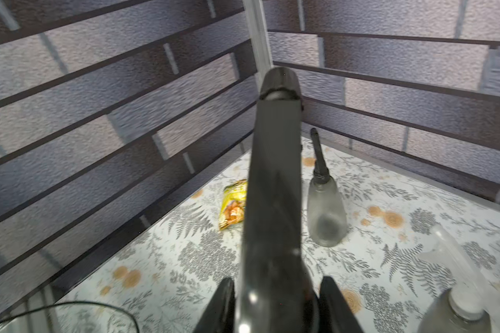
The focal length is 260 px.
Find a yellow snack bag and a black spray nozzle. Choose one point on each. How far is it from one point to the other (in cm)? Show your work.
Yellow snack bag: at (236, 192), depth ~ 63.2 cm
Black spray nozzle: at (321, 176), depth ~ 46.9 cm
Offset in the image plane ~ 18.6 cm
Depth offset = 63.2 - 46.9 = 16.3 cm
Total distance = sqrt(offset in the image plane**2 + depth offset**2) = sqrt(18.6**2 + 16.3**2) = 24.7 cm
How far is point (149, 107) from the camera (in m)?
0.630
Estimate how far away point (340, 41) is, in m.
0.639
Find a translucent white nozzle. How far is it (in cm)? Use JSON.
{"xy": [474, 297], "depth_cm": 26.9}
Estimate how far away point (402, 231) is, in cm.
53.4
